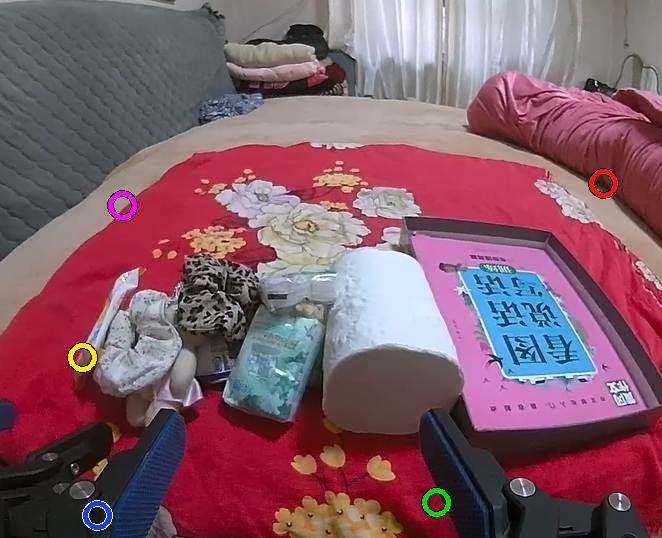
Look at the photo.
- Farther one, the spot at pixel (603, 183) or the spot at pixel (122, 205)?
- The spot at pixel (603, 183) is farther.
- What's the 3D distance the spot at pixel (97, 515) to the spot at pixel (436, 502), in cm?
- Around 20.8 centimeters, point to point.
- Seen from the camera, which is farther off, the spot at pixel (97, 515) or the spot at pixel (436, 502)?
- I'd go with the spot at pixel (436, 502).
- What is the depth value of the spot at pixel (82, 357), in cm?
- 24.5 centimeters from the camera.
